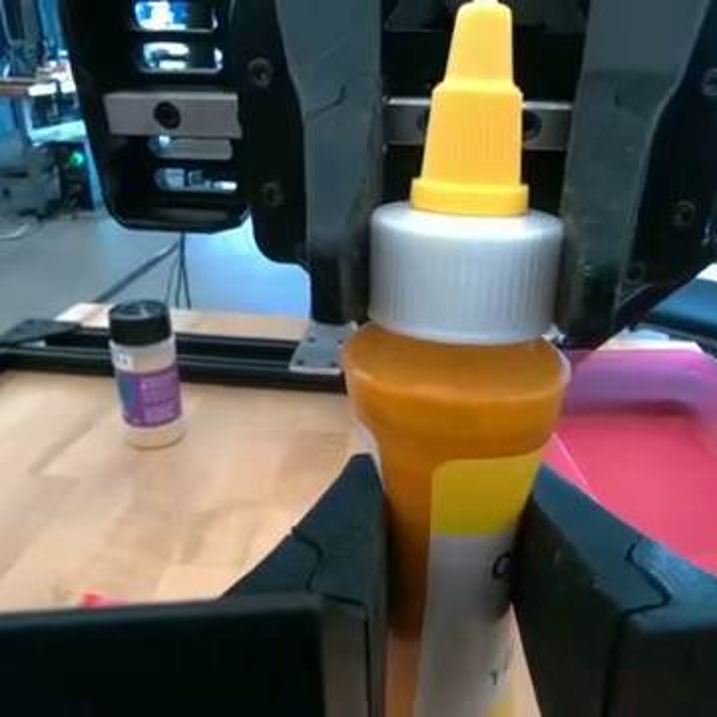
Moving straight from the camera at a steady speed, which of the small bottle near (146, 359) or the orange-yellow squeeze bottle near (455, 369) would be reached sooner?
the orange-yellow squeeze bottle
If the small bottle near (146, 359) slid into the orange-yellow squeeze bottle near (455, 369), which way would the orange-yellow squeeze bottle near (455, 369) get knocked from the camera's view, right or left?
right
Quick one: tapping the orange-yellow squeeze bottle near (455, 369) to move it nearer the small bottle near (146, 359). right or left side, as seen in the image?
right
